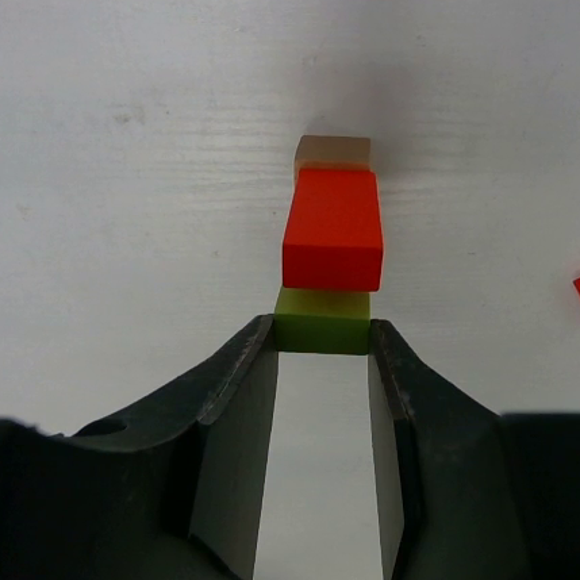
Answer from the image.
* **measured fingertip distance to the tower:** 3 centimetres
* **range to the green block:** 14 centimetres
